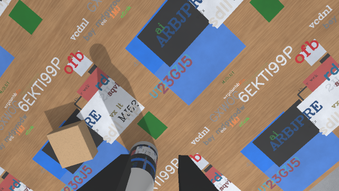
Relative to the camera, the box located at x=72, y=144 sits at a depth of 430 mm.
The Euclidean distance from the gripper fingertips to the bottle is 223 mm.
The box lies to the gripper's left.
